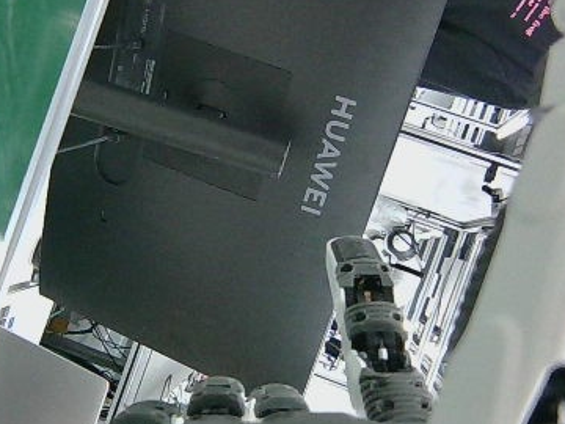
What is the depth value of the surface at (408, 40)? Answer in a sentence.
Answer:
The photo places the surface at (408, 40) at a depth of 59 cm.
What distance separates the surface at (181, 193) from the camera? Answer in a sentence.
Answer:
The estimated depth of the surface at (181, 193) from the camera is 68 cm.
Which is more close to camera, the surface at (41, 175) or the surface at (209, 176)? Answer in a sentence.
Answer:
Comparing how far the surface at (41, 175) and the surface at (209, 176) are from the camera, the nearer is the surface at (41, 175).
If I'm looking through this camera, how far away is the surface at (292, 263)? Answer in a sentence.
Answer:
Measured from the camera, the surface at (292, 263) is 67 cm away.
I'd like the distance from the camera to the surface at (317, 51). Answer in a sentence.
Answer:
The camera's distance to the surface at (317, 51) comes out to 61 cm.
I'm wondering how far the surface at (292, 263) is from the surface at (209, 176). Answer in a sentence.
Answer:
The actual distance between the surface at (209, 176) and the surface at (292, 263) is close to 11 cm.
the depth at the surface at (261, 18)? Answer in a sentence.
Answer:
Seen from the camera, the surface at (261, 18) lies at a depth of 62 cm.
